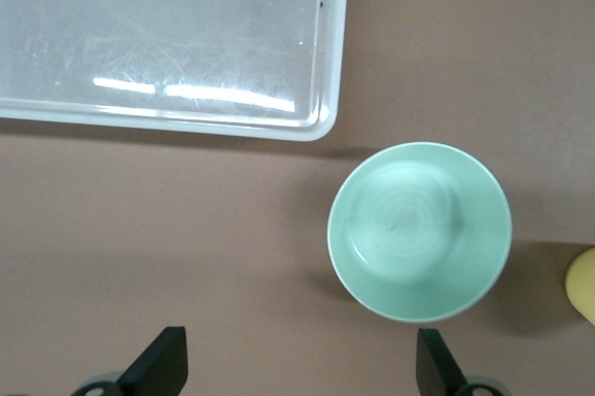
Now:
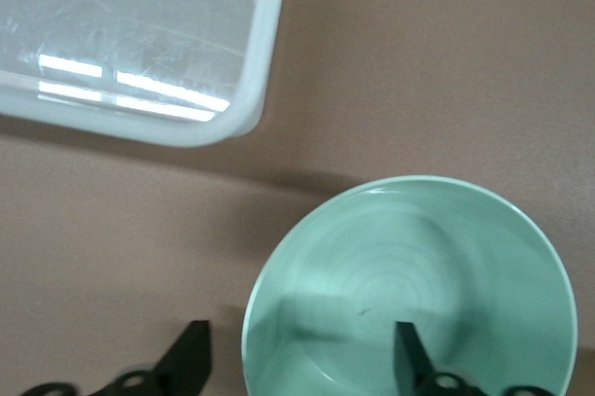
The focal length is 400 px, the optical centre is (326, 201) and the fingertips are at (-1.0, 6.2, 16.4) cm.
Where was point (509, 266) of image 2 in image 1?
[475, 193]
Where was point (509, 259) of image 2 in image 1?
[474, 189]
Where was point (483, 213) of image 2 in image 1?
[457, 163]
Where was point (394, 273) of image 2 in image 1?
[408, 203]
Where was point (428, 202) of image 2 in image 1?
[424, 158]
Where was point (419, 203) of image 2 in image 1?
[419, 159]
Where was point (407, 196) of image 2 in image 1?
[410, 156]
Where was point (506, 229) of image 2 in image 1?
[468, 171]
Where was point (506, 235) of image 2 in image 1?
[469, 174]
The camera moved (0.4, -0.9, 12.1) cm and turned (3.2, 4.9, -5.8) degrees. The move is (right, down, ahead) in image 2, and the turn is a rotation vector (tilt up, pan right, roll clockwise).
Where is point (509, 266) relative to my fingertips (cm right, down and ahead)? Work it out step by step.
In image 1: (475, 193)
Lens distortion: small
With the camera's turn undone = (475, 193) rotated by (-3.2, -4.9, 5.8) degrees = (436, 228)
Shift in x = 436 − 509 = -73 px
Pixels from centre = 436 − 326 = 110 px
Depth = (focal length × move right − pixels from centre × move ahead) ÷ shift = (400 × 0.4 − 110 × 12.1) ÷ (-73) = (160 − 1331) ÷ (-73) = -1171 ÷ (-73) = 16.0 cm
Right of the camera = (x − centre x) × depth ÷ focal length = (509 − 326) × 16.0 ÷ 400 = 7.3 cm
Down from the camera = (y − centre y) × depth ÷ focal length = (266 − 201) × 16.0 ÷ 400 = 2.6 cm
Offset = (right, down, depth) − fingertips = (7.3, 2.6, 16.0) − (-1.0, 6.2, 16.4) = (8.3, -3.6, -0.4) cm
Between the fingers? no
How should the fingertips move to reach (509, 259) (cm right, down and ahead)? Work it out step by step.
In image 1: (474, 189)
Lens distortion: small
With the camera's turn undone = (474, 189) rotated by (-3.2, -4.9, 5.8) degrees = (436, 224)
Shift in x = 436 − 509 = -73 px
Pixels from centre = 436 − 326 = 110 px
Depth = (focal length × move right − pixels from centre × move ahead) ÷ shift = (400 × 0.4 − 110 × 12.1) ÷ (-73) = (160 − 1331) ÷ (-73) = -1171 ÷ (-73) = 16.0 cm
Right of the camera = (x − centre x) × depth ÷ focal length = (509 − 326) × 16.0 ÷ 400 = 7.3 cm
Down from the camera = (y − centre y) × depth ÷ focal length = (259 − 201) × 16.0 ÷ 400 = 2.3 cm
Offset = (right, down, depth) − fingertips = (7.3, 2.3, 16.0) − (-1.0, 6.2, 16.4) = (8.3, -3.9, -0.4) cm
Between the fingers? no
